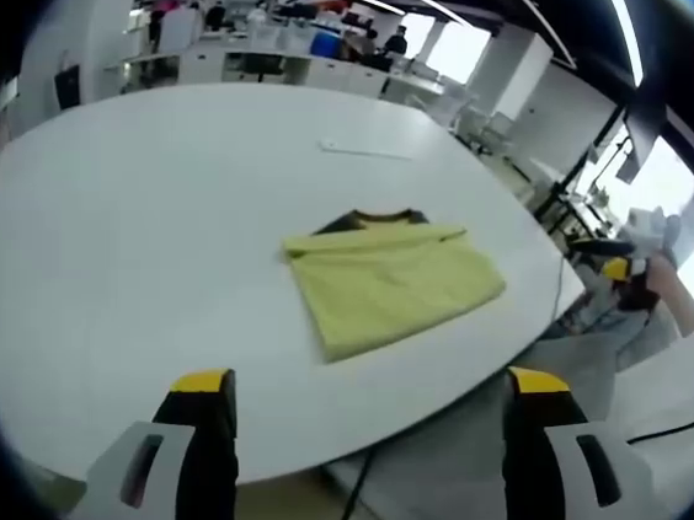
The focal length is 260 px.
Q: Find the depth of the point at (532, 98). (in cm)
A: 347.2cm
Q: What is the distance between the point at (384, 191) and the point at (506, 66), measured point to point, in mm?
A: 4493mm
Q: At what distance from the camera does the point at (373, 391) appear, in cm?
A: 26.8cm
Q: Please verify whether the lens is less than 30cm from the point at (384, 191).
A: No
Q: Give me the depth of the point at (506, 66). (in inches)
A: 109.3in
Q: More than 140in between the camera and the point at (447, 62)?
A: Yes
